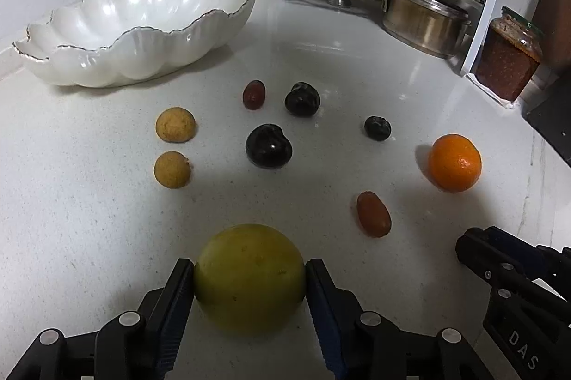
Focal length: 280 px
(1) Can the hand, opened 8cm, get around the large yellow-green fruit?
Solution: Yes.
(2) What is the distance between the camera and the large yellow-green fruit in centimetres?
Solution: About 9.4cm.
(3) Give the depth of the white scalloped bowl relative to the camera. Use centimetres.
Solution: About 17.0cm.
